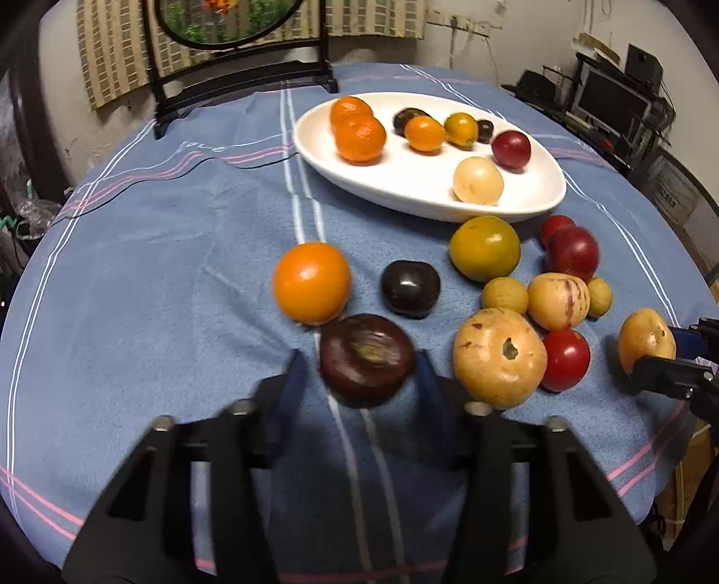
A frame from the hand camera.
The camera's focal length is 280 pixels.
Question: Say how far the dark purple mangosteen-like fruit at x=366, y=360 is from point x=232, y=199. (in millimetres) Answer in a sentence.
Answer: Going straight from the dark purple mangosteen-like fruit at x=366, y=360 to point x=232, y=199 covers 154 mm.

Question: Say how far point x=435, y=205 is from point x=287, y=256. (in millimetres) Answer in a sentence.
Answer: Going straight from point x=435, y=205 to point x=287, y=256 covers 84 mm.

Question: Say how far point x=419, y=488 is from point x=299, y=360. (in millimetres) Answer in a sentence.
Answer: Going straight from point x=419, y=488 to point x=299, y=360 covers 73 mm.

Question: Say how far point x=315, y=494 is from point x=270, y=60. (in millimetres) Answer in a sentence.
Answer: Going straight from point x=315, y=494 to point x=270, y=60 covers 1258 mm.

Question: Checking: how far is point x=315, y=494 from my camera right now, in millimetres? Answer in a sentence.
Answer: The camera is separated from point x=315, y=494 by 85 mm.

